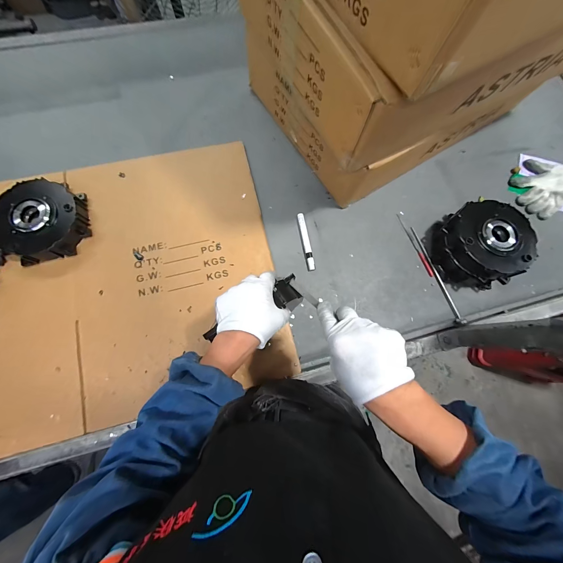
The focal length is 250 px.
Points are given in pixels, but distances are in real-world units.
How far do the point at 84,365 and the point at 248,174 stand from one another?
54.9 cm

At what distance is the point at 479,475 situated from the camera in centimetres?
22.4

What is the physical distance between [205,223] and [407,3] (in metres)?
0.479

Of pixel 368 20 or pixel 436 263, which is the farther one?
pixel 436 263

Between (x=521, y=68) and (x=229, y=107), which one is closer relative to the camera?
(x=521, y=68)

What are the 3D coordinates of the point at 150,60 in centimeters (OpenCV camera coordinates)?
(-35.9, -60.6, 69.2)

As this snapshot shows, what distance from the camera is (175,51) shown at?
71.7 cm

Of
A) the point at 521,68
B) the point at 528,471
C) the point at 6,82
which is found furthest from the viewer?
the point at 6,82

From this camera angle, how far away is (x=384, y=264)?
0.604 m

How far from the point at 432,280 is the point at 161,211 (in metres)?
0.661

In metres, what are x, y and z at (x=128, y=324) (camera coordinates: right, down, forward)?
(-0.324, 0.092, 0.534)

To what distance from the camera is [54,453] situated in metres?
0.473

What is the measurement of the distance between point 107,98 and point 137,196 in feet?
0.947

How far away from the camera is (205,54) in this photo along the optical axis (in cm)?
73.5

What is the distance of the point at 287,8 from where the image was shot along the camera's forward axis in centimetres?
38.8

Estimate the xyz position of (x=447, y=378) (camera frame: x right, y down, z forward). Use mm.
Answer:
(865, 506, 1320)

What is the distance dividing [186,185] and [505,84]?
651 mm

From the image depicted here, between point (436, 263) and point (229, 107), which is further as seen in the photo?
point (229, 107)

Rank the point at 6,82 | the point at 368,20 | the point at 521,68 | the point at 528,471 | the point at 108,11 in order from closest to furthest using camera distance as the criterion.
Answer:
the point at 528,471, the point at 368,20, the point at 521,68, the point at 6,82, the point at 108,11

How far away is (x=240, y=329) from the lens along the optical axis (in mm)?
330

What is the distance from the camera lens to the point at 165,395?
306 mm

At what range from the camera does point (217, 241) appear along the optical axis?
58.5cm

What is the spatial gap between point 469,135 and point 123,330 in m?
0.997
